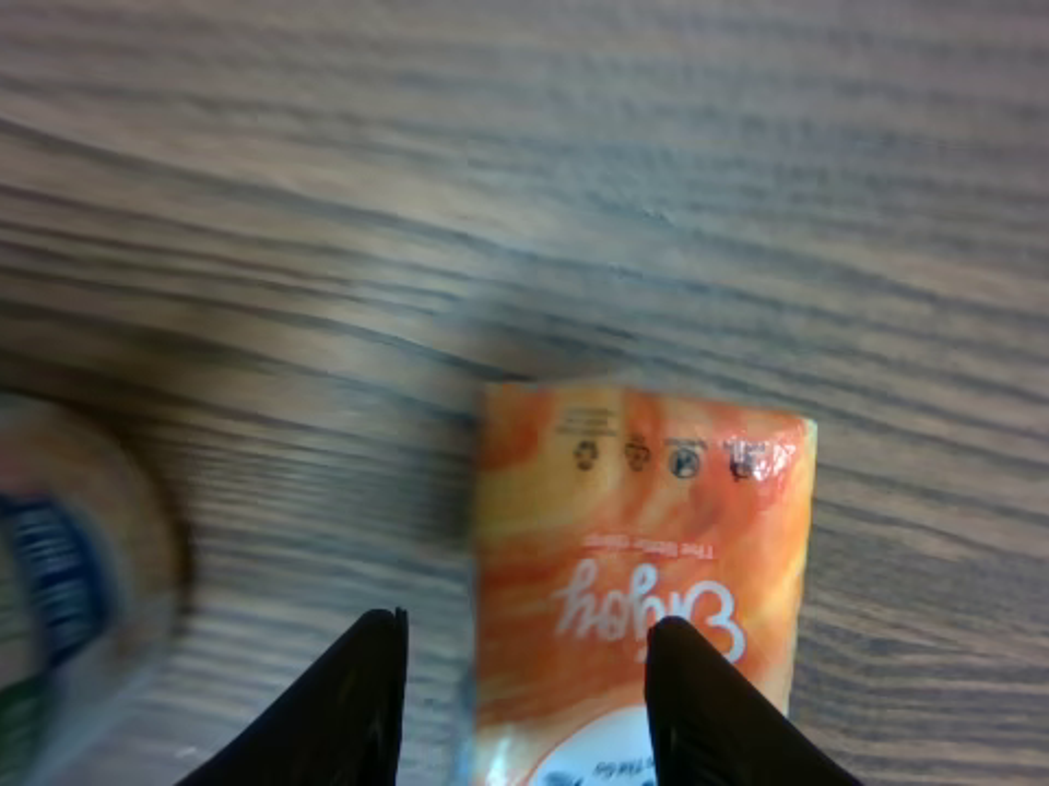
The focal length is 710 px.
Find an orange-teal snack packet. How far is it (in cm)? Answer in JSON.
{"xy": [641, 498], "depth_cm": 10.2}
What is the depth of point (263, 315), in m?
0.131
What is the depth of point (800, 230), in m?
0.131
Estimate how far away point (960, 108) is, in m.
0.130
